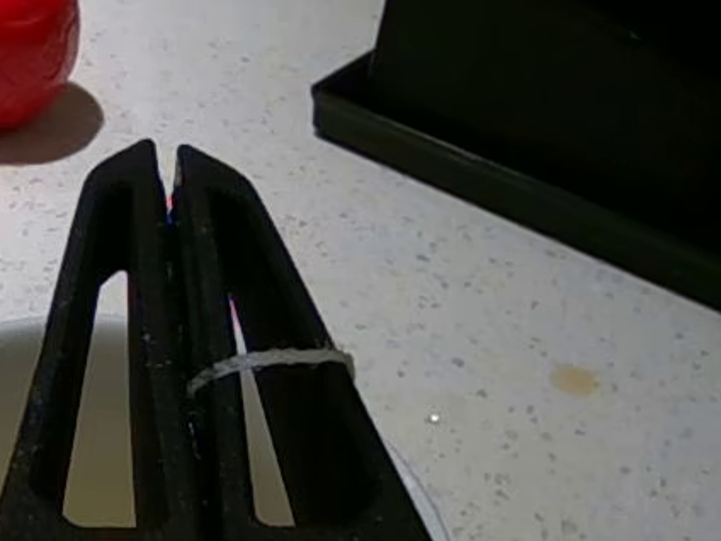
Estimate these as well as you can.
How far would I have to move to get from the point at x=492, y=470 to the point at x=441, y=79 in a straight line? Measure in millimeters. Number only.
151

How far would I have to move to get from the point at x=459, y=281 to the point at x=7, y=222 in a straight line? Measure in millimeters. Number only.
145

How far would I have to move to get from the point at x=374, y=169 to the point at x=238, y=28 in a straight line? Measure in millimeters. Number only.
118

